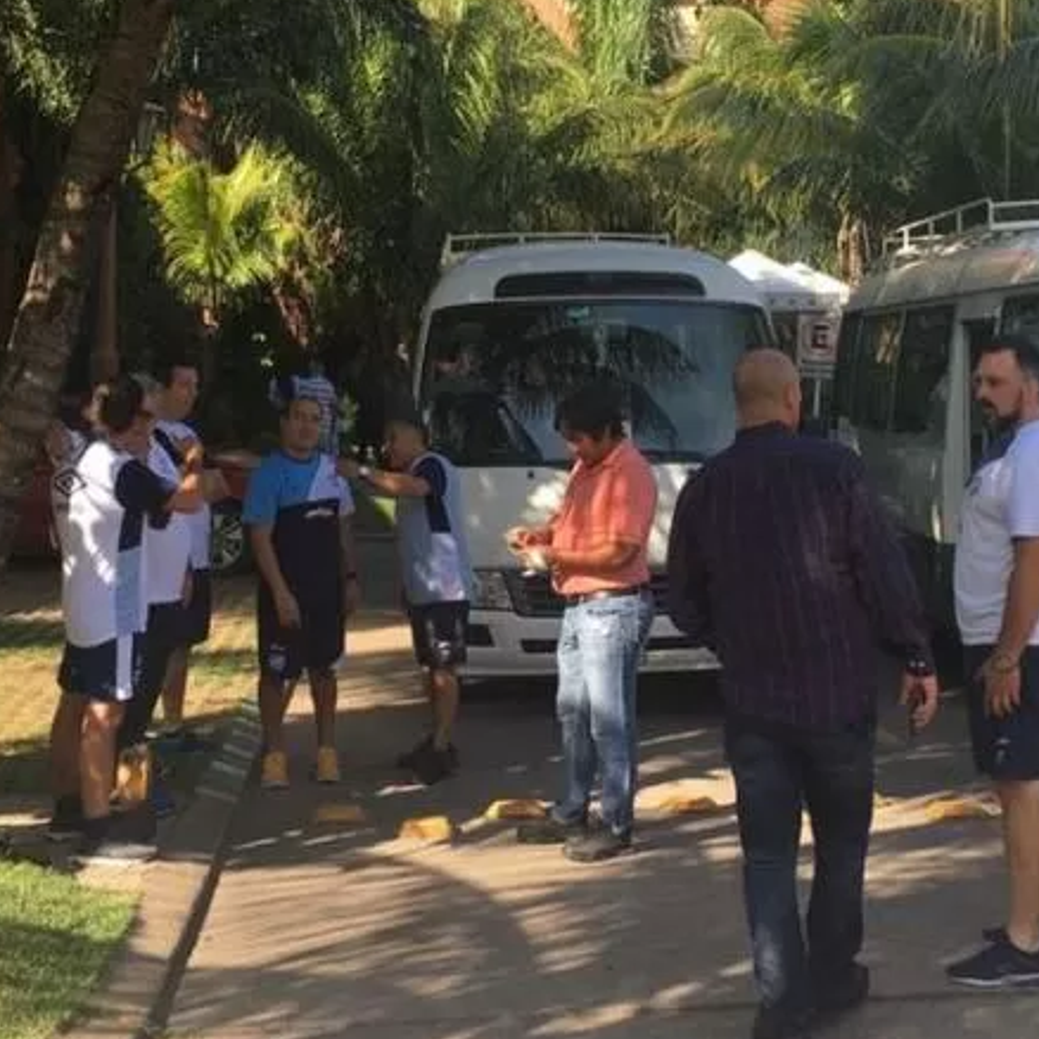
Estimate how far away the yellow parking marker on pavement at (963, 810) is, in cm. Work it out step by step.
Endpoints: (920, 811), (995, 806)
True span ≈ 31.5 cm
Span in pixels = √((995 - 920)² + (811 - 806)²) = 75 px
Focal length ≈ 2010 px
Depth = focal length · true span / span in pixels = 2010 · 31.5 / 75 = 844.2 cm
